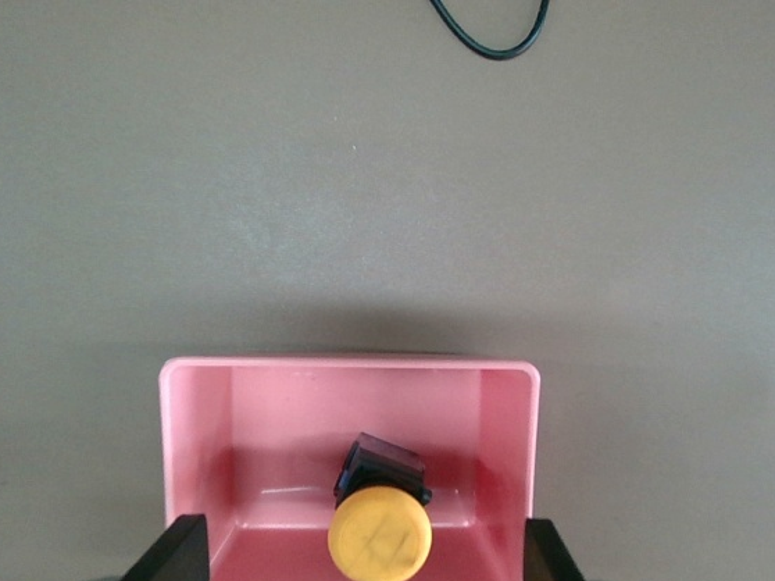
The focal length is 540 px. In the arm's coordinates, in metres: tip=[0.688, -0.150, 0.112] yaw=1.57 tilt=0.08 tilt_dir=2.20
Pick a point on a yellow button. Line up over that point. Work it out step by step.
Yellow button: at (379, 531)
Going straight down, the gripper lands at: (369, 460)
Error right in the picture ≈ 0.003 m
Error up in the picture ≈ -0.016 m
Picture right, in the arm's axes = (cos(yaw), sin(yaw)) = (cos(1.57), sin(1.57)) = (0.001, 1.000)
Picture up, in the arm's axes = (-sin(yaw), cos(yaw)) = (-1.000, 0.001)
Move = error right × picture right + error up × picture up = 0.003 × (0.001, 1.000) + (-0.016) × (-1.000, 0.001) = (0.016, 0.003) m
Goal = tip + move = (0.688, -0.150) + (0.016, 0.003) = (0.704, -0.147) m
Length of the move = √(0.016² + 0.003²) = 0.016 m
Lined up before moving (within 0.02 m)? 0.016 < 0.02, so yes
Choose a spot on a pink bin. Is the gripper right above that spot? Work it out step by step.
Pink bin: at (259, 430)
Going straight down, the gripper lands at: (369, 460)
Error right in the picture ≈ -0.057 m
Error up in the picture ≈ 0.004 m
Picture right, in the arm's axes = (cos(yaw), sin(yaw)) = (cos(1.57), sin(1.57)) = (0.001, 1.000)
Picture up, in the arm's axes = (-sin(yaw), cos(yaw)) = (-1.000, 0.001)
Move = error right × picture right + error up × picture up = -0.057 × (0.001, 1.000) + 0.004 × (-1.000, 0.001) = (-0.004, -0.057) m
Goal = tip + move = (0.688, -0.150) + (-0.004, -0.057) = (0.684, -0.207) m
Length of the move = √((-0.004)² + (-0.057)²) = 0.057 m
Lined up (within 0.02 m)? 0.057 ≥ 0.02, so no
